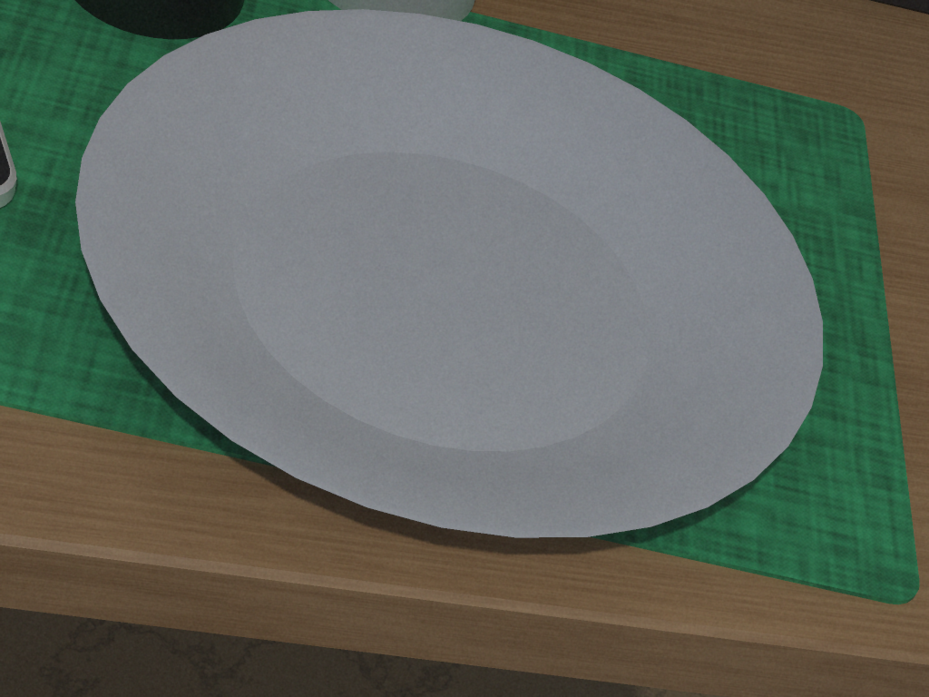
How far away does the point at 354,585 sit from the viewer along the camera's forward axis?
0.527m

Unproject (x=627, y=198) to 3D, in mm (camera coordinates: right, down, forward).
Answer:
(51, -47, 650)

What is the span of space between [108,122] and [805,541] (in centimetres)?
23.0

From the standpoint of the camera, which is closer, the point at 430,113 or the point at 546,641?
the point at 546,641

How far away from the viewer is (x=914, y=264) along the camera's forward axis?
681mm

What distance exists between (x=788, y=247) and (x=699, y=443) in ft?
0.290

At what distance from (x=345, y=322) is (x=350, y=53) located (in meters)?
0.109

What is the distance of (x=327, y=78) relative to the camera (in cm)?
64.8

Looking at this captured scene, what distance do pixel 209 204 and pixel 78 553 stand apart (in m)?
0.129

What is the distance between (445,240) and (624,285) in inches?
2.21

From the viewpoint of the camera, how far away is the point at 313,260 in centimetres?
60.1

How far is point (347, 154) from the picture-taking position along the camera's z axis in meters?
0.639

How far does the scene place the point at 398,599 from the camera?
0.530 m

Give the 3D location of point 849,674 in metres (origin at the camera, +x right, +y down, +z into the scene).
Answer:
(0.104, 0.088, 0.560)

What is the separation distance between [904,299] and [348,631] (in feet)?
0.762

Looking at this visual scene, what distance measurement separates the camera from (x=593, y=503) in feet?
1.771

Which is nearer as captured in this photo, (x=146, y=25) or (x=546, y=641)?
(x=546, y=641)

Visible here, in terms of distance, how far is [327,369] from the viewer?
1.872ft

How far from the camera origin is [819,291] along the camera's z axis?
25.83 inches

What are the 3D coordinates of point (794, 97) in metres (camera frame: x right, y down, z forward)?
(0.117, -0.089, 0.731)
